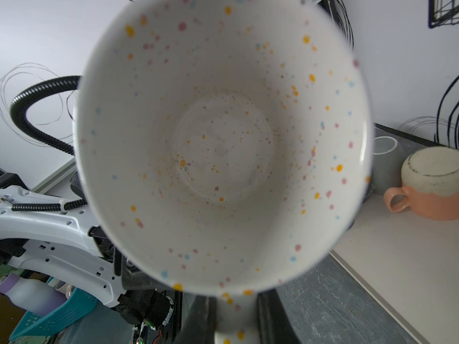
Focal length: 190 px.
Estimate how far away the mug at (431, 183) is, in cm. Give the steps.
Real span ≈ 11.7 cm
Edge pixels: (425, 217), (438, 147)
Span in the image = √((438 − 425)² + (217 − 147)²) = 71 px
Depth = focal length × real span ÷ span in the image = 190 × 11.7 ÷ 71 = 31.3 cm
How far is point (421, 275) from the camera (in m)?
0.302
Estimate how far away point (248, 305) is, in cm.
6.7
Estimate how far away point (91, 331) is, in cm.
59.7
